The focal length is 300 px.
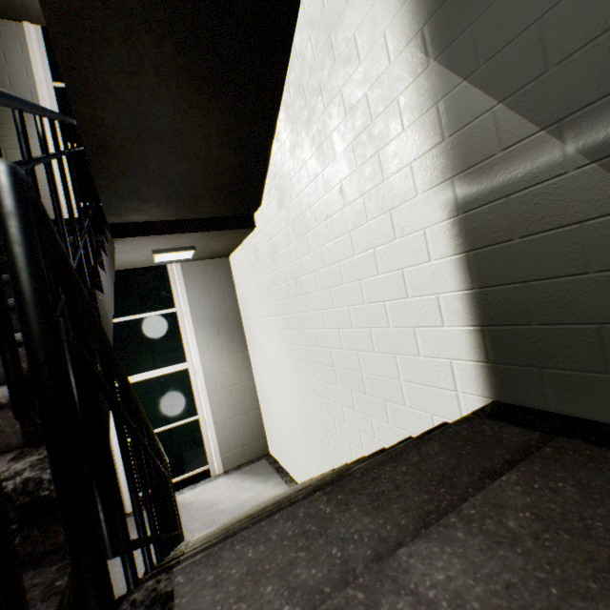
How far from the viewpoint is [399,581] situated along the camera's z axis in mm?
624

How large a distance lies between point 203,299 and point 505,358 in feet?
14.4

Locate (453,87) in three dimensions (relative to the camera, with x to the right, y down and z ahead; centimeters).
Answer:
(62, -90, 127)

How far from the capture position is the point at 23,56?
13.6 ft

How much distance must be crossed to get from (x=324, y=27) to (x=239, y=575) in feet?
8.76

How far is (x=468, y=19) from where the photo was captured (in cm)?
117

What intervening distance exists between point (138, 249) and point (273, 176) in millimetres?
1835

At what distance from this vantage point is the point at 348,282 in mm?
2193

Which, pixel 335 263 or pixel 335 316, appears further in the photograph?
pixel 335 316

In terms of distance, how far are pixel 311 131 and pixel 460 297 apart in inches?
65.0

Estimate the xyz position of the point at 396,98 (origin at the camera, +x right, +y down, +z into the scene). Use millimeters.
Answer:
(460, -1032, 1525)

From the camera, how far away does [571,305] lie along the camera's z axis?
105 cm

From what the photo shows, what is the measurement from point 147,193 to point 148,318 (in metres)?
2.48

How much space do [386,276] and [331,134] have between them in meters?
1.05

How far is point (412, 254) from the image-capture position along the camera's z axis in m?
1.62

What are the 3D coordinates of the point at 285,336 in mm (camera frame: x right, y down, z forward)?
(-224, 366, 3500)

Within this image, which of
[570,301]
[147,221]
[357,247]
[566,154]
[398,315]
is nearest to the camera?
[566,154]

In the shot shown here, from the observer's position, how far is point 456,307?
1448 millimetres

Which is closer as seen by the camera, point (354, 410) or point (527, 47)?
point (527, 47)

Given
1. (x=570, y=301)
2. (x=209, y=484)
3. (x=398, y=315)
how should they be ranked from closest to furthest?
1. (x=570, y=301)
2. (x=398, y=315)
3. (x=209, y=484)

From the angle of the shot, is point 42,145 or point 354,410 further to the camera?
point 354,410

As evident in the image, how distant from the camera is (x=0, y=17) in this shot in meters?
4.04

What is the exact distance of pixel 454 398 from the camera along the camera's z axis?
1.56m
